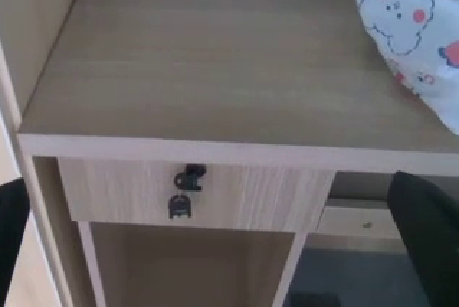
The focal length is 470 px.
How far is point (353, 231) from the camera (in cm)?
55.6
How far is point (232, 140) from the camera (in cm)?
45.3
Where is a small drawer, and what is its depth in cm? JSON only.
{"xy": [251, 198], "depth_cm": 52.3}
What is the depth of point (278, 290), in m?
0.686
